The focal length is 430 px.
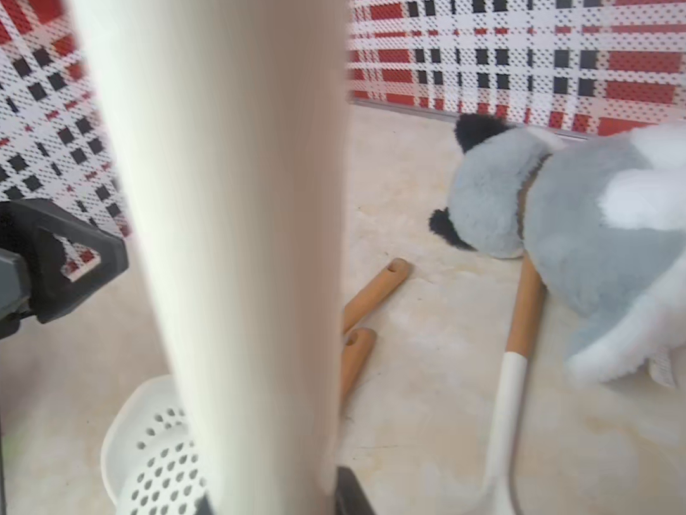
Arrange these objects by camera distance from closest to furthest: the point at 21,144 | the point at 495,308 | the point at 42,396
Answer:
the point at 495,308 → the point at 42,396 → the point at 21,144

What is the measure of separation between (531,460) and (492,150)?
24.7 centimetres

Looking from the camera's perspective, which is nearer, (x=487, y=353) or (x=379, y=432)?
(x=379, y=432)

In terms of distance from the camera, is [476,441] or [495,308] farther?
[495,308]

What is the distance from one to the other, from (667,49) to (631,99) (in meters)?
0.062

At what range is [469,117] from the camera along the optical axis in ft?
1.591

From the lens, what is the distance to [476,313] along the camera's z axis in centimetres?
41.2

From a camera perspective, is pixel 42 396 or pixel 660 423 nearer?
pixel 660 423

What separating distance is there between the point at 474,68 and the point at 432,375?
0.486m

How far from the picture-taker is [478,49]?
659 millimetres

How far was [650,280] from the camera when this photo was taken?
0.299 meters

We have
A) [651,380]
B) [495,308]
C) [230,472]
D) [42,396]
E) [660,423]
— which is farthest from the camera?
[42,396]

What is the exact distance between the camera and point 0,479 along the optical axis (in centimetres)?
38.7

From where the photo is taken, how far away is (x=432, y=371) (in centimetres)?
37.7

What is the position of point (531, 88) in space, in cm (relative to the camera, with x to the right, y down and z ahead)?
(25.5, -21.8, 64.3)

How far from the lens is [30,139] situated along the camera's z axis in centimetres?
58.4

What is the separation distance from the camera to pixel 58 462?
386 mm

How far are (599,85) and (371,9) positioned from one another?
36.6 cm

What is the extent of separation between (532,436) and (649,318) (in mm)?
103

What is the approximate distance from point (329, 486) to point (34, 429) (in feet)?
1.711

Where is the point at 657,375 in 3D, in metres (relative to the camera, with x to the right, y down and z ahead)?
(0.216, 0.078, 0.335)

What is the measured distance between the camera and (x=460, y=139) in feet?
1.610

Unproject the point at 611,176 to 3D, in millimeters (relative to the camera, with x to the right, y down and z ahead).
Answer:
(181, -52, 328)
